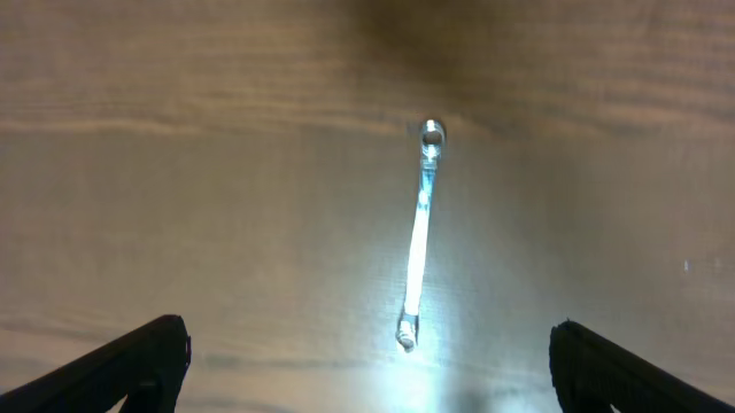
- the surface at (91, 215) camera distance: 330 millimetres
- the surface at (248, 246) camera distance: 304 millimetres
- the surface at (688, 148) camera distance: 238 millimetres
